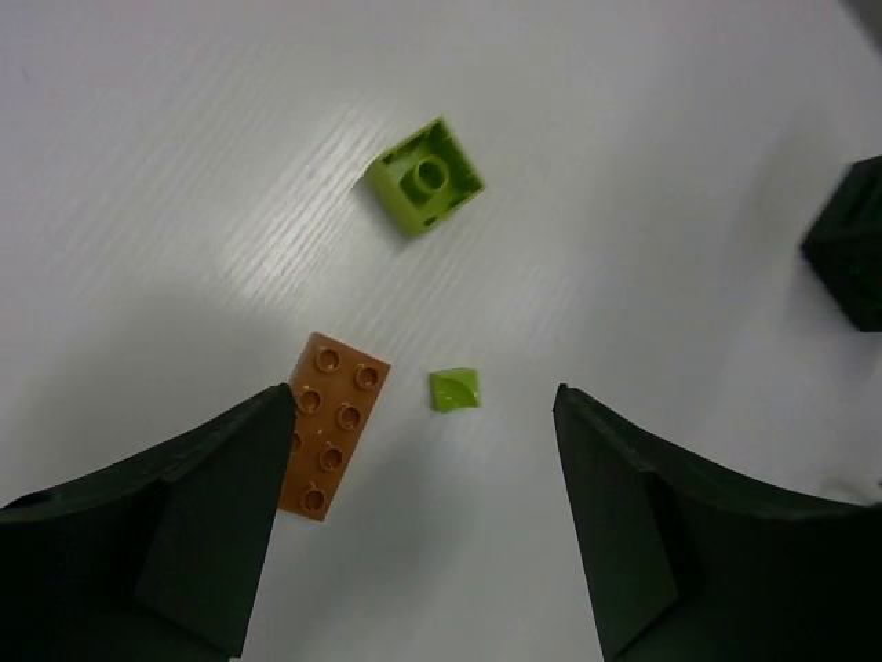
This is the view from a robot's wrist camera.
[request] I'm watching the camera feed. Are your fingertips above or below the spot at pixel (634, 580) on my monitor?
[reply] above
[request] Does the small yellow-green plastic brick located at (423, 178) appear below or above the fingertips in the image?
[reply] above
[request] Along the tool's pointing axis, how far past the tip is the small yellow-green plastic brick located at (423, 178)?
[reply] 99 mm
